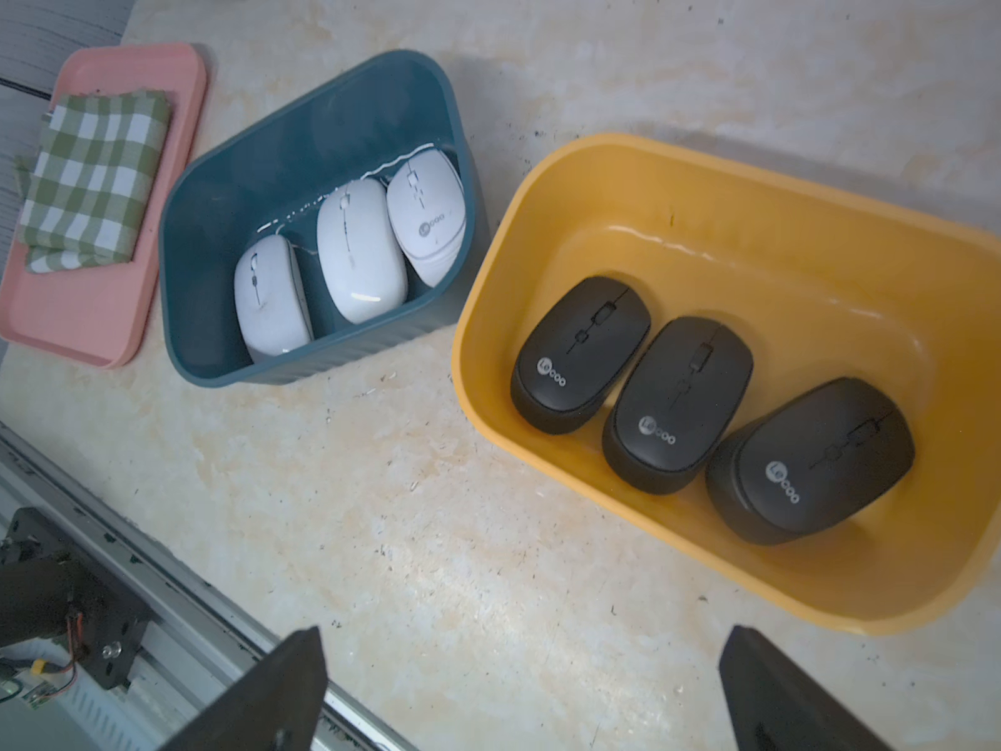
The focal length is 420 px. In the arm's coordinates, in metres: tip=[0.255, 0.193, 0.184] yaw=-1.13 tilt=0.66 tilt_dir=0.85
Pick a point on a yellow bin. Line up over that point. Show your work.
Yellow bin: pixel (844, 248)
Where the gripper would land: (612, 520)
Offset right in the image ≈ 0.118 m
Offset up in the image ≈ 0.130 m
Image right, in the arm's axes = (cos(yaw), sin(yaw)) = (cos(-1.13), sin(-1.13)) = (0.427, -0.904)
Image up, in the arm's axes = (-sin(yaw), cos(yaw)) = (0.904, 0.427)
Move = offset right · image right + offset up · image up = 0.118 · (0.427, -0.904) + 0.130 · (0.904, 0.427) = (0.168, -0.051) m
New position = tip + move = (0.255, 0.193) + (0.168, -0.051) = (0.423, 0.142) m
Length of the move = √(0.168² + (-0.051)²) = 0.176 m
Lined up already (within 0.02 m)? 0.176 ≥ 0.02, so no
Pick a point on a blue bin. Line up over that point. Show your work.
Blue bin: pixel (298, 129)
Where the gripper would land: (612, 520)
Offset right in the image ≈ -0.205 m
Offset up in the image ≈ 0.246 m
Image right, in the arm's axes = (cos(yaw), sin(yaw)) = (cos(-1.13), sin(-1.13)) = (0.427, -0.904)
Image up, in the arm's axes = (-sin(yaw), cos(yaw)) = (0.904, 0.427)
Move = offset right · image right + offset up · image up = -0.205 · (0.427, -0.904) + 0.246 · (0.904, 0.427) = (0.135, 0.290) m
New position = tip + move = (0.255, 0.193) + (0.135, 0.290) = (0.390, 0.483) m
Length of the move = √(0.135² + 0.290²) = 0.320 m
Lined up already (within 0.02 m)? 0.320 ≥ 0.02, so no
